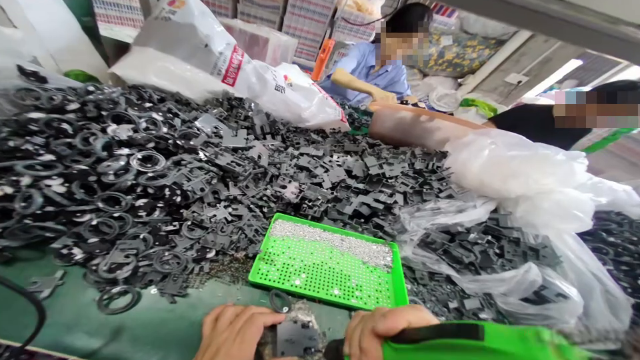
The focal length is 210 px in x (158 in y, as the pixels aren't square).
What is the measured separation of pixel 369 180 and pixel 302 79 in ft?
1.90

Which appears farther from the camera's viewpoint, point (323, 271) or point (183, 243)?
point (323, 271)

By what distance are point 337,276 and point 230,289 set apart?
170mm

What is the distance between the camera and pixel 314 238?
400 millimetres

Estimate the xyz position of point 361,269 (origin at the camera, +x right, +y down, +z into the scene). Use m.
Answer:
(0.070, 0.209, 0.390)

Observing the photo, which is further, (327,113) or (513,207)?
(327,113)

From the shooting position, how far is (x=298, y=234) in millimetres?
394

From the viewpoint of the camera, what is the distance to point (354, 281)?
36.8 cm

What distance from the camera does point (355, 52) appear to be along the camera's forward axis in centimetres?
95.6

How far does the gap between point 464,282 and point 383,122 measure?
1.708ft

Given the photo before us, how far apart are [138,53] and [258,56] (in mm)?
1687

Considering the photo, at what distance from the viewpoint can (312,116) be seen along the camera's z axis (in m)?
0.66

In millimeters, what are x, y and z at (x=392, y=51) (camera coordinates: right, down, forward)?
(311, -751, 958)

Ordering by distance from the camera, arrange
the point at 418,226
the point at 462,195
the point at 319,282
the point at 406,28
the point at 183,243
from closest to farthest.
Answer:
the point at 183,243 → the point at 319,282 → the point at 418,226 → the point at 462,195 → the point at 406,28

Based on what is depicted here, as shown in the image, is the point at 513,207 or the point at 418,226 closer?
the point at 418,226

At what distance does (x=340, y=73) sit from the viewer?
0.90 m

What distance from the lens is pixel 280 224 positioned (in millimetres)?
395

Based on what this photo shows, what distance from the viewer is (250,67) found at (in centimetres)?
49.9

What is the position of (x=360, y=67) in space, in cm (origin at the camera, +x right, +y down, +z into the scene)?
(19.2, -72.6, 104.0)

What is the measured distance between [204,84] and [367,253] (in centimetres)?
59.8

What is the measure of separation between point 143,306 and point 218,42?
0.70 m

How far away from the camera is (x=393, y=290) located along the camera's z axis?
38.2cm

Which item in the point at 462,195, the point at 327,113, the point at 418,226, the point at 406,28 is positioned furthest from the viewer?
the point at 406,28
